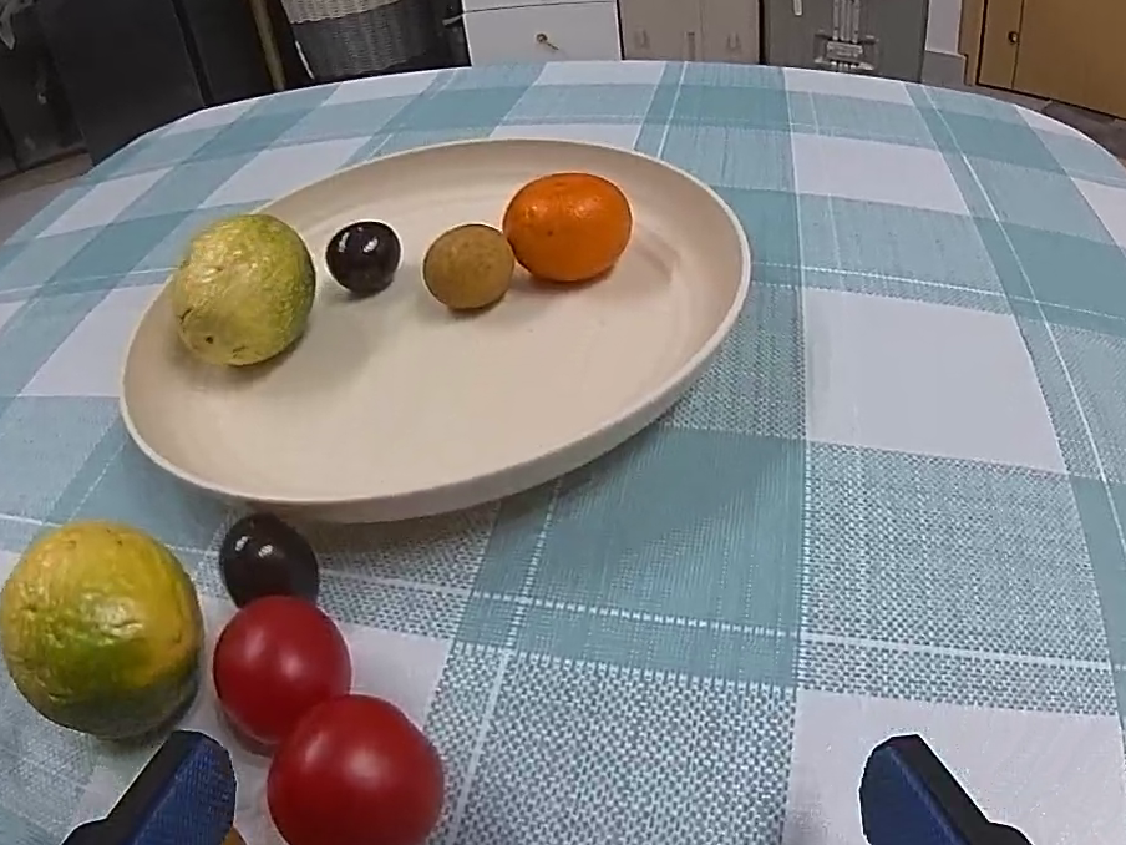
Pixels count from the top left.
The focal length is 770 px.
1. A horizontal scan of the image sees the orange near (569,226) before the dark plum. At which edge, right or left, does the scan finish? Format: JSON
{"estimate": "left"}
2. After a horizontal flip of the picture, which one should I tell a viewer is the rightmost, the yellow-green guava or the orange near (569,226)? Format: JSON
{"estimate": "the yellow-green guava"}
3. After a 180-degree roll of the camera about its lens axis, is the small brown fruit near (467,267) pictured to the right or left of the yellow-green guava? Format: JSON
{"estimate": "left"}
